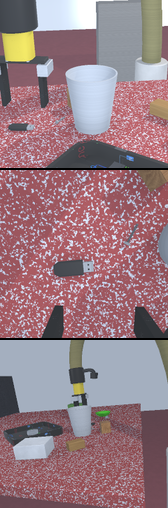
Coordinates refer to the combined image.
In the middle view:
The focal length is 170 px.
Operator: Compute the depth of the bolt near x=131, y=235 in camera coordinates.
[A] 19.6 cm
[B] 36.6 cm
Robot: [A]
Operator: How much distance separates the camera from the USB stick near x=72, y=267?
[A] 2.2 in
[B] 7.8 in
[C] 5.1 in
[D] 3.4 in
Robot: [B]
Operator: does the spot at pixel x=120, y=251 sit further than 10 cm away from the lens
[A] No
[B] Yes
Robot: [B]
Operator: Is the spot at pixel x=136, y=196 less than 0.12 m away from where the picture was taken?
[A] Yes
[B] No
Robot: [B]
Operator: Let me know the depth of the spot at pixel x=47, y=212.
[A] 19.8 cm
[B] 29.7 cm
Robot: [A]
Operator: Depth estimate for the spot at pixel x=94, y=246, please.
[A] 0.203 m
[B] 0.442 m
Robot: [A]
